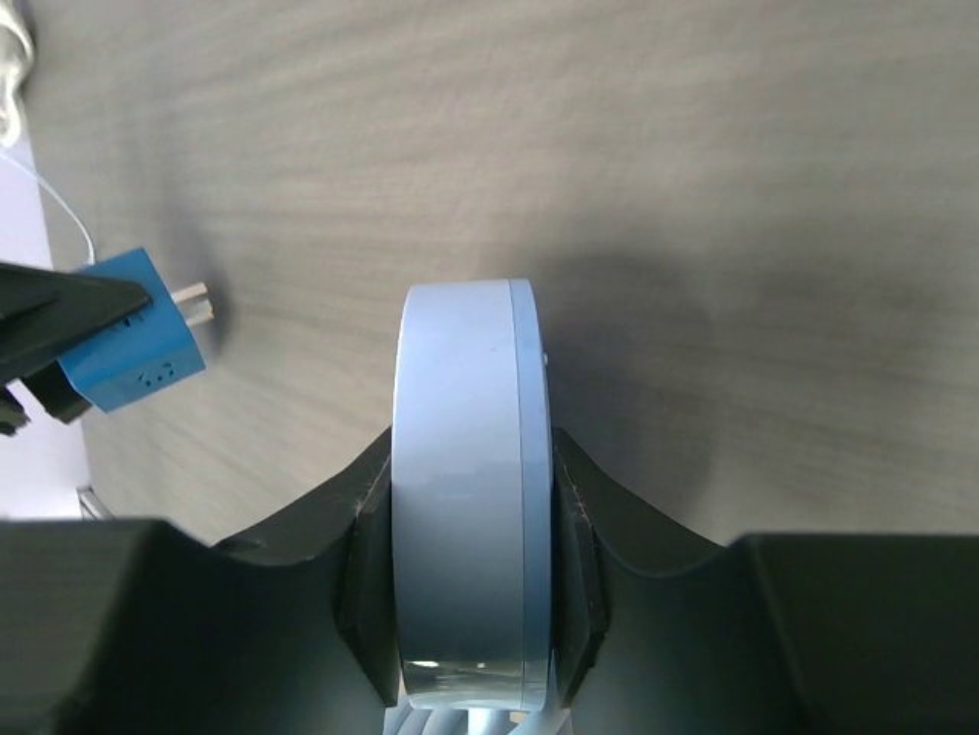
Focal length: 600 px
In a Ken Burns effect going from the cube at (x=133, y=328) to the pale blue round socket disc, does the view drift left or right? right
In the camera image, is it false that the cube at (x=133, y=328) isn't on the pale blue round socket disc's left? yes
Is it true that the pale blue round socket disc is closer to the camera than the cube at (x=133, y=328)? yes
